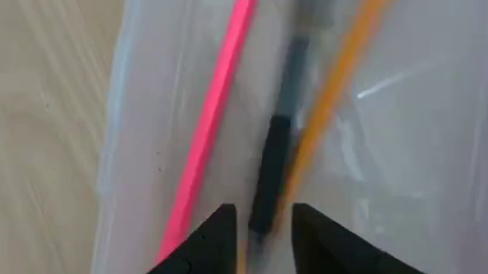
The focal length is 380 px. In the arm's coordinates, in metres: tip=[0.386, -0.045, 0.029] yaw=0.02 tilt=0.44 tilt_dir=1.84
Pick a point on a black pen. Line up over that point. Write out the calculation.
Black pen: at (274, 151)
Spot straight below the gripper: (264, 209)
Error right in the picture ≈ 0.004 m
Error up in the picture ≈ 0.022 m
Picture right, in the arm's axes = (cos(yaw), sin(yaw)) = (cos(0.02), sin(0.02)) = (1.000, 0.020)
Picture up, in the arm's axes = (-sin(yaw), cos(yaw)) = (-0.020, 1.000)
Move = error right * picture right + error up * picture up = 0.004 * (1.000, 0.020) + 0.022 * (-0.020, 1.000) = (0.004, 0.022) m
Goal = tip + move = (0.386, -0.045) + (0.004, 0.022) = (0.390, -0.023) m
Length of the move = sqrt(0.004^2 + 0.022^2) = 0.022 m
Lined up to begin with (within 0.02 m)? 0.022 >= 0.02, so no
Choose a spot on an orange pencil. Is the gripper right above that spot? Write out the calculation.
Orange pencil: at (348, 57)
Spot straight below the gripper: (264, 209)
Error right in the picture ≈ 0.032 m
Error up in the picture ≈ 0.057 m
Picture right, in the arm's axes = (cos(yaw), sin(yaw)) = (cos(0.02), sin(0.02)) = (1.000, 0.020)
Picture up, in the arm's axes = (-sin(yaw), cos(yaw)) = (-0.020, 1.000)
Move = error right * picture right + error up * picture up = 0.032 * (1.000, 0.020) + 0.057 * (-0.020, 1.000) = (0.031, 0.058) m
Goal = tip + move = (0.386, -0.045) + (0.031, 0.058) = (0.417, 0.013) m
Length of the move = sqrt(0.031^2 + 0.058^2) = 0.066 m
Lined up (within 0.02 m)? 0.066 >= 0.02, so no
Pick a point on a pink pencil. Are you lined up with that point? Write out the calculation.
Pink pencil: at (215, 104)
Spot straight below the gripper: (264, 209)
Error right in the picture ≈ -0.018 m
Error up in the picture ≈ 0.040 m
Picture right, in the arm's axes = (cos(yaw), sin(yaw)) = (cos(0.02), sin(0.02)) = (1.000, 0.020)
Picture up, in the arm's axes = (-sin(yaw), cos(yaw)) = (-0.020, 1.000)
Move = error right * picture right + error up * picture up = -0.018 * (1.000, 0.020) + 0.040 * (-0.020, 1.000) = (-0.019, 0.040) m
Goal = tip + move = (0.386, -0.045) + (-0.019, 0.040) = (0.367, -0.005) m
Length of the move = sqrt((-0.019)^2 + 0.040^2) = 0.044 m
Lined up (within 0.02 m)? 0.044 >= 0.02, so no
